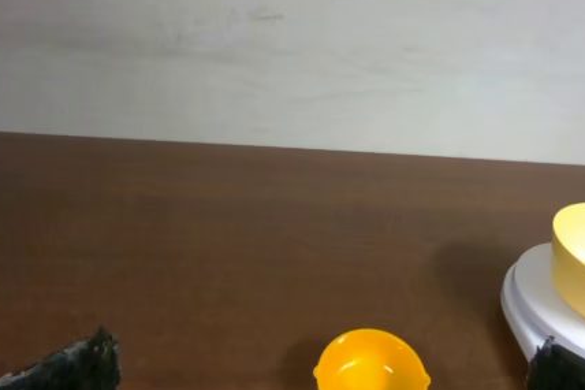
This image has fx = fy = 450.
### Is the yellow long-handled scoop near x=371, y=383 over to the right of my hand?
Yes.

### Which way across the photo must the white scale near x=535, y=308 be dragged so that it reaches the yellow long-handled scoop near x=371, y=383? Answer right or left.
Left.

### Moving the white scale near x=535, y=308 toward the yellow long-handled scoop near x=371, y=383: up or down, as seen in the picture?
Down.

